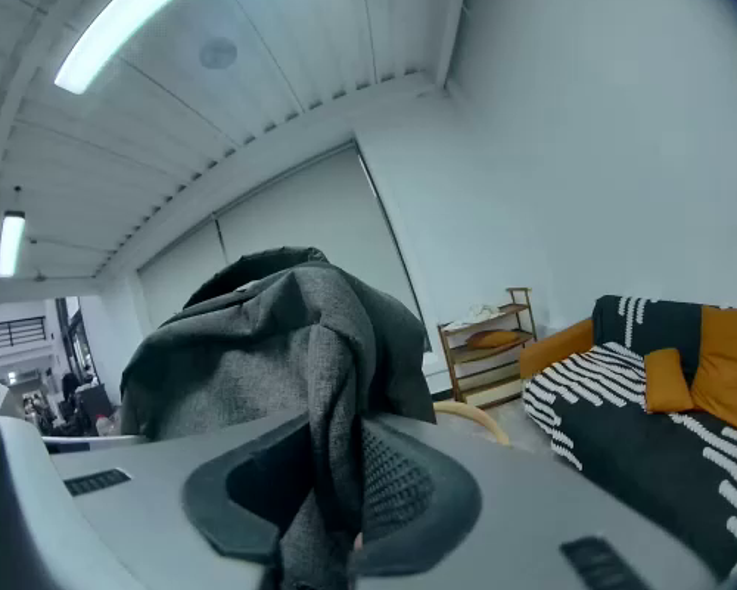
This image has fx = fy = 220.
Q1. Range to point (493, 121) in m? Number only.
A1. 1.85

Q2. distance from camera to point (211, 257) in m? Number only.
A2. 2.56

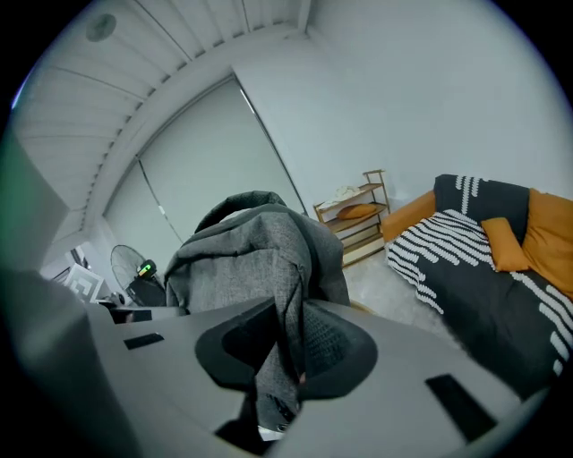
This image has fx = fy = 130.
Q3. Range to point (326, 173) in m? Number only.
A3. 1.55

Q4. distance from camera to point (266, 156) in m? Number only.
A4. 1.69

